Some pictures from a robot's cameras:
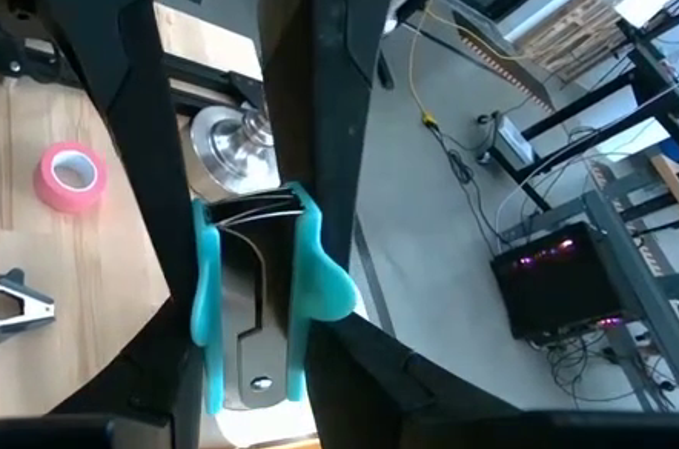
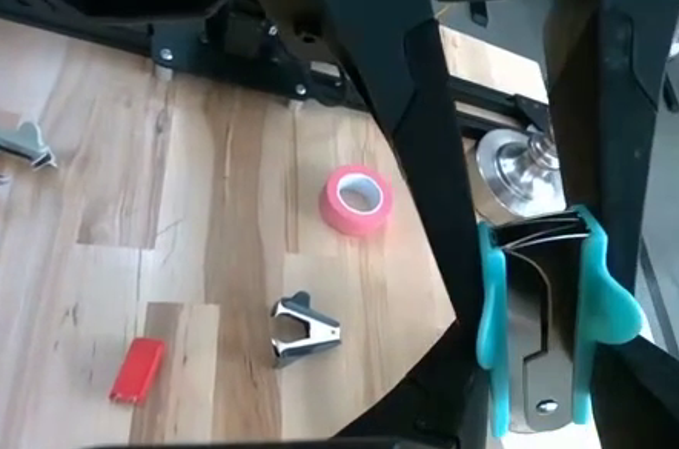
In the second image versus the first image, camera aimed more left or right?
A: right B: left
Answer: B
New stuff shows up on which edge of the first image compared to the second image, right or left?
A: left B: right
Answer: B
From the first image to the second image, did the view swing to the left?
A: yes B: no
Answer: A
